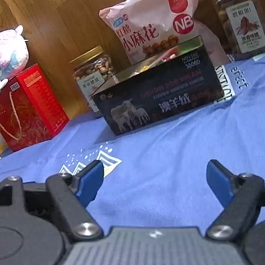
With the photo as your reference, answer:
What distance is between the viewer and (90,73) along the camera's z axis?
51.1 cm

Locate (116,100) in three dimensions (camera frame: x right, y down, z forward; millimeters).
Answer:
(-27, -53, 370)

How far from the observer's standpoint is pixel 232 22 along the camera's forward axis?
36.9 centimetres

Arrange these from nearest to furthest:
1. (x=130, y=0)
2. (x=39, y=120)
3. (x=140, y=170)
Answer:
(x=140, y=170)
(x=130, y=0)
(x=39, y=120)

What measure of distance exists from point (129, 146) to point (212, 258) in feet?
0.961

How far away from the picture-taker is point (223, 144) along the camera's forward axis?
23.6 cm

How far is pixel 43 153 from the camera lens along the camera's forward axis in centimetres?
50.4

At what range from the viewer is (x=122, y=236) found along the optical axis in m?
0.058

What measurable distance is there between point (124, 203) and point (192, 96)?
192 millimetres

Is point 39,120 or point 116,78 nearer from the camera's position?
point 116,78

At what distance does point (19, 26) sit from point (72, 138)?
36.7cm

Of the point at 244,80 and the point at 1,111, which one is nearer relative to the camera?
the point at 244,80

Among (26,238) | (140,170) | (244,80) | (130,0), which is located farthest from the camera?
(130,0)

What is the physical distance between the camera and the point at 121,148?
1.130 ft

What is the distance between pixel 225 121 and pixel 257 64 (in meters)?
0.165

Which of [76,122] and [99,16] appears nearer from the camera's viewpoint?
[99,16]

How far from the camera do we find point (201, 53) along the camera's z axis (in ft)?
0.985

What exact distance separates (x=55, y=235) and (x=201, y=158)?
20.5 centimetres

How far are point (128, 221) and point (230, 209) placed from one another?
17.1 cm

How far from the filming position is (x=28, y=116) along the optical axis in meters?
0.575

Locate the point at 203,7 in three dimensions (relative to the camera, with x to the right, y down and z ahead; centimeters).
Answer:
(15.1, -26.7, 42.0)

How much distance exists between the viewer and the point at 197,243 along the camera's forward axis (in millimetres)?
53

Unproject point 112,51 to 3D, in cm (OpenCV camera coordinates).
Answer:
(-5.3, -20.8, 56.2)
